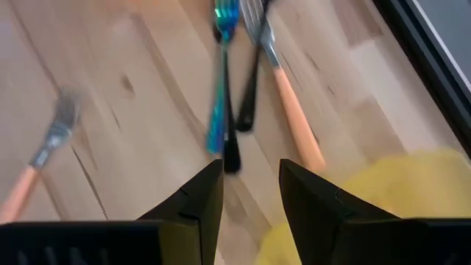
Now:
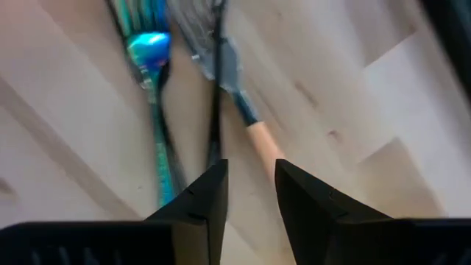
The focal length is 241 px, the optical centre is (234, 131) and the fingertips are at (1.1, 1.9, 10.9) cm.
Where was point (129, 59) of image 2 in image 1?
[214, 24]
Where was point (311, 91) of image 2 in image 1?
[315, 60]
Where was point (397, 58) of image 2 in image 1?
[370, 48]
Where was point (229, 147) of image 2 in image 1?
[261, 85]
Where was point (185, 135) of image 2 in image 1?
[237, 70]
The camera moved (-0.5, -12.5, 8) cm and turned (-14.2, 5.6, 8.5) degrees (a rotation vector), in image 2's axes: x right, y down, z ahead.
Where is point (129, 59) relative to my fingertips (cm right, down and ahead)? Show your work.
Same point in image 1: (214, 24)
Lens distortion: small
With the camera's turn undone = (214, 24) rotated by (14.2, -5.6, -8.5) degrees = (161, -54)
Shift in y = -54 − 59 = -113 px
Pixels from centre = -54 − 131 = -185 px
Depth = (focal length × move down − pixels from centre × move ahead) ÷ shift = (241 × (-12.5) − (-185) × 8) ÷ (-113) = (-3012.5 − (-1480)) ÷ (-113) = -1532.5 ÷ (-113) = 13.6 cm
Right of the camera = (x − centre x) × depth ÷ focal length = (129 − 234) × 13.6 ÷ 241 = -5.9 cm
Down from the camera = (y − centre y) × depth ÷ focal length = (59 − 131) × 13.6 ÷ 241 = -4.1 cm
Offset = (right, down, depth) − fingertips = (-5.9, -4.1, 13.6) − (1.1, 1.9, 10.9) = (-7.0, -6.0, 2.7) cm
If I closed now, would that point be between the fingertips? no
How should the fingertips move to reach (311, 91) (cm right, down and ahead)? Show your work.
Same point in image 1: (315, 60)
Lens distortion: small
With the camera's turn undone = (315, 60) rotated by (14.2, -5.6, -8.5) degrees = (280, -19)
Shift in y = -19 − 91 = -110 px
Pixels from centre = -19 − 131 = -150 px
Depth = (focal length × move down − pixels from centre × move ahead) ÷ shift = (241 × (-12.5) − (-150) × 8) ÷ (-110) = (-3012.5 − (-1200)) ÷ (-110) = -1812.5 ÷ (-110) = 16.5 cm
Right of the camera = (x − centre x) × depth ÷ focal length = (311 − 234) × 16.5 ÷ 241 = 5.3 cm
Down from the camera = (y − centre y) × depth ÷ focal length = (91 − 131) × 16.5 ÷ 241 = -2.7 cm
Offset = (right, down, depth) − fingertips = (5.3, -2.7, 16.5) − (1.1, 1.9, 10.9) = (4.2, -4.6, 5.6) cm
If I closed now, would that point be between the fingertips? no
